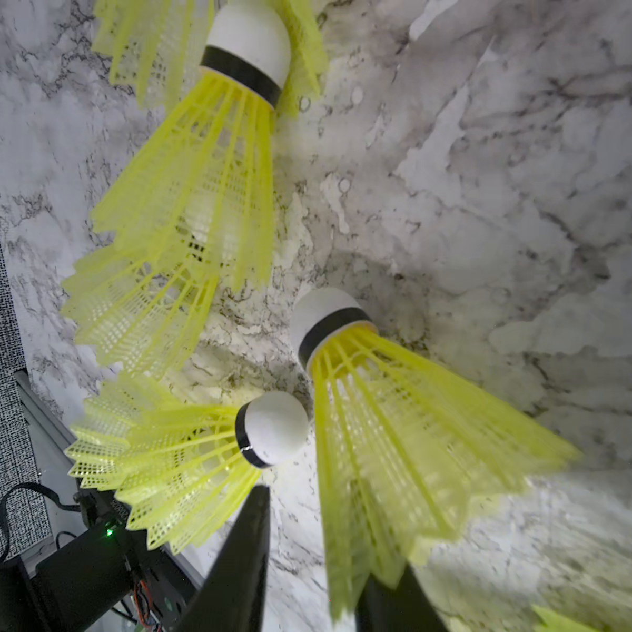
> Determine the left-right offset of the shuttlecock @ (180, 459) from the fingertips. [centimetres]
left: 5.4
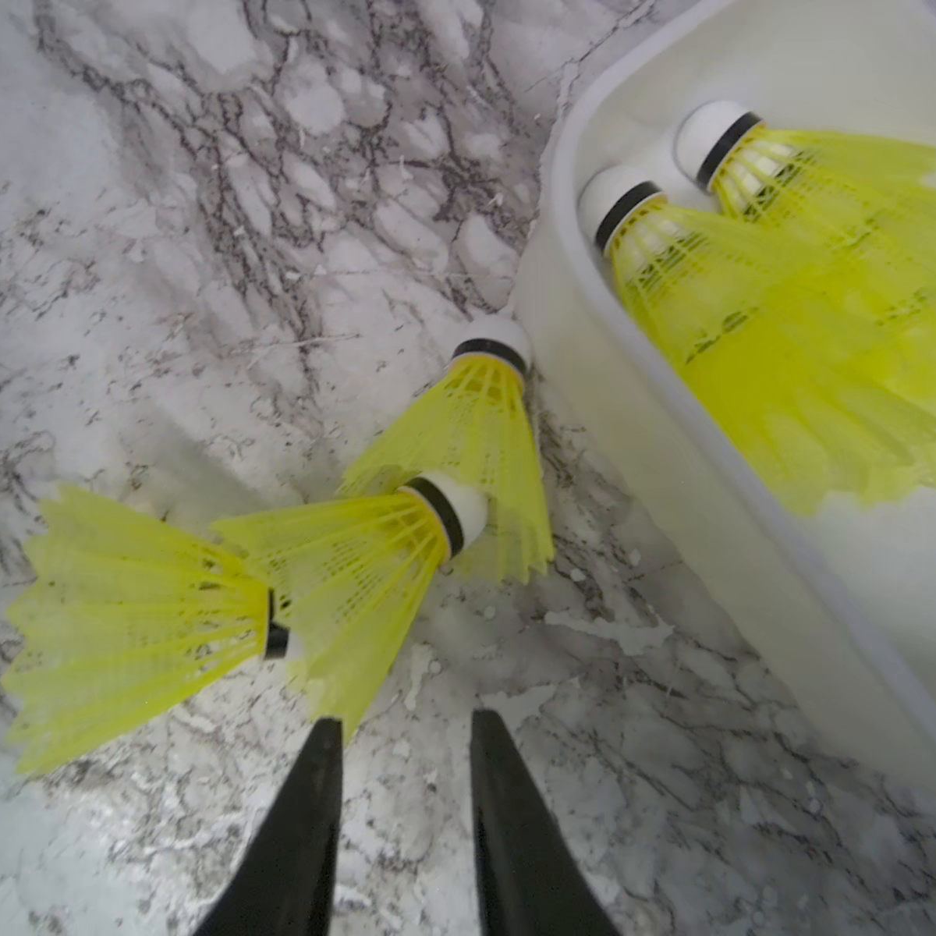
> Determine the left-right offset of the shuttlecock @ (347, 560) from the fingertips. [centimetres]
left: 1.6
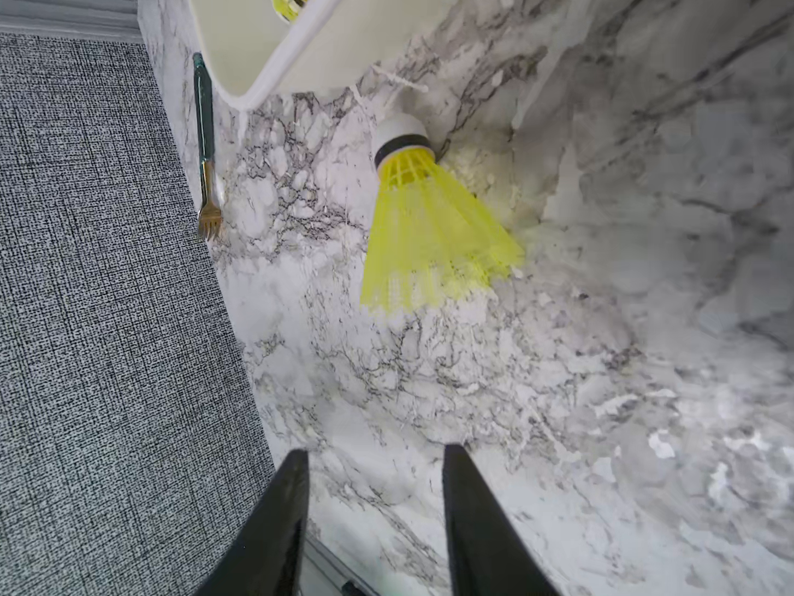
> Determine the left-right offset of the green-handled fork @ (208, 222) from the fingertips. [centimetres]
left: 20.1
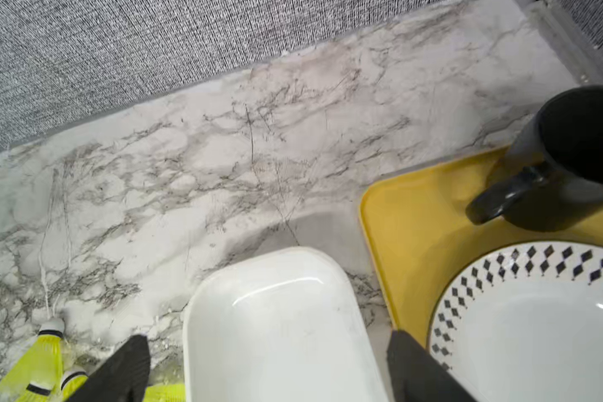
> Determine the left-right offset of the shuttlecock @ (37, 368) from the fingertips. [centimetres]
left: 27.3
